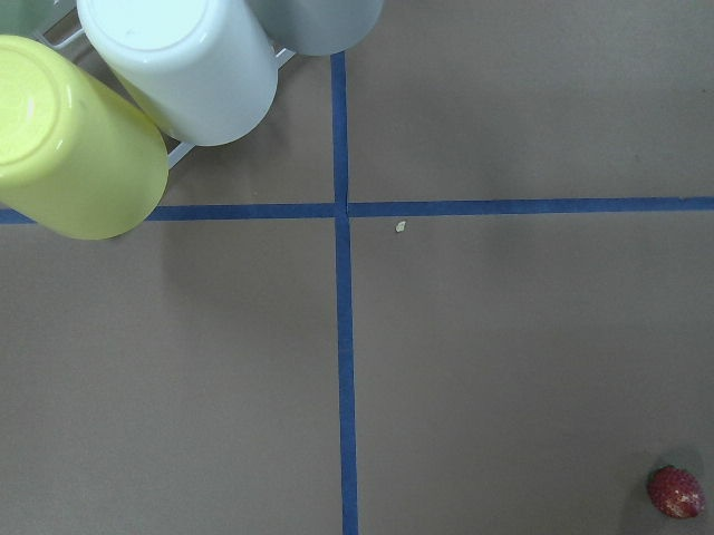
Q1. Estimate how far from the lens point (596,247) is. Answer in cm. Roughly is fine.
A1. 35 centimetres.

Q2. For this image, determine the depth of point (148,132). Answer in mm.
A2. 247 millimetres.

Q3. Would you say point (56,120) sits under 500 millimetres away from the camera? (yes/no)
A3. Yes.

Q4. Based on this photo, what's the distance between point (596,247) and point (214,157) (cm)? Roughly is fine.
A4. 26 centimetres.

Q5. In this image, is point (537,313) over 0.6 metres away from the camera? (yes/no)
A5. No.

